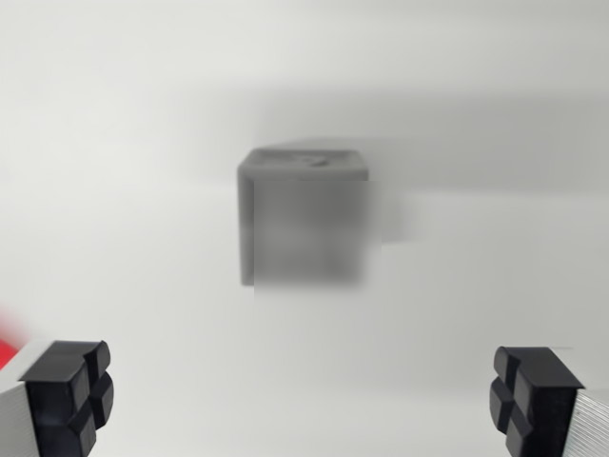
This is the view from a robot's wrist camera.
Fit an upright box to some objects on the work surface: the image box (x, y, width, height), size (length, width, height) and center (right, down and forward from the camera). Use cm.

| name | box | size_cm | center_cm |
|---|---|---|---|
| gray box | [238, 149, 130, 136] | [5.8, 5.1, 5.3] | [0.2, -1.0, 23.0] |

